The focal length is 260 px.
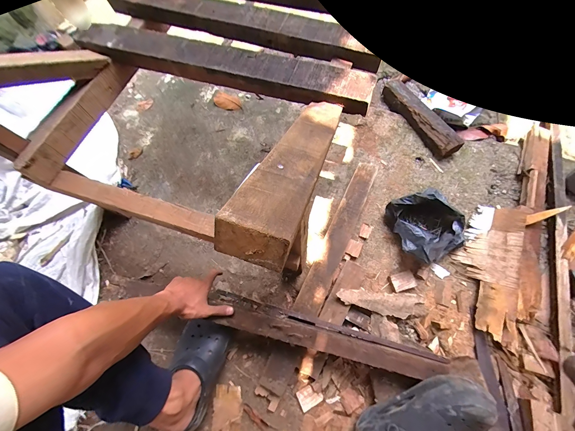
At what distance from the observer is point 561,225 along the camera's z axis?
0.66 m

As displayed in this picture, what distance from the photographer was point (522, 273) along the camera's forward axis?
60.4cm

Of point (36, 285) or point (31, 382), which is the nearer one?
point (31, 382)

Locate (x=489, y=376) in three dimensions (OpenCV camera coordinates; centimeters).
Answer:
(45.2, 36.0, 58.3)

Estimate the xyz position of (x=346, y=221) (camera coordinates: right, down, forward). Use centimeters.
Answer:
(15.4, 1.6, 68.5)

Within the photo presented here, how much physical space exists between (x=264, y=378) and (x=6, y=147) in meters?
0.67

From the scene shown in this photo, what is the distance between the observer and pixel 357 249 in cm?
68.0

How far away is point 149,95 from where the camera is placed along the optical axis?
92.9 centimetres

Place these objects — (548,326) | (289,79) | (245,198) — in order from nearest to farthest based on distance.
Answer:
(245,198) < (289,79) < (548,326)

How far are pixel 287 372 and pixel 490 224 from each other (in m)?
0.63

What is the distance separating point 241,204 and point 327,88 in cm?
34.4

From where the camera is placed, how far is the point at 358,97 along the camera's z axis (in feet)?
1.46

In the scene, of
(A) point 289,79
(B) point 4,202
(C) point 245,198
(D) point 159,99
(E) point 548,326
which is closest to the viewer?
(C) point 245,198

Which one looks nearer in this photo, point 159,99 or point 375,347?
point 375,347

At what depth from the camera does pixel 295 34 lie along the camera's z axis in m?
0.51

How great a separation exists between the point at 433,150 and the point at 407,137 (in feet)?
0.28

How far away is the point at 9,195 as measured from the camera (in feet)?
2.36

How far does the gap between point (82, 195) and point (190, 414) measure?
0.48 metres

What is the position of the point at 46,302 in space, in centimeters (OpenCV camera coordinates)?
(-28.1, 10.1, 30.4)

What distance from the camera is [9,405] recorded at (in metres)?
0.19

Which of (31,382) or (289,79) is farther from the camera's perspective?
(289,79)

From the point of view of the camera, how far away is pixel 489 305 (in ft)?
1.97

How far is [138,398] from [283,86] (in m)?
0.58
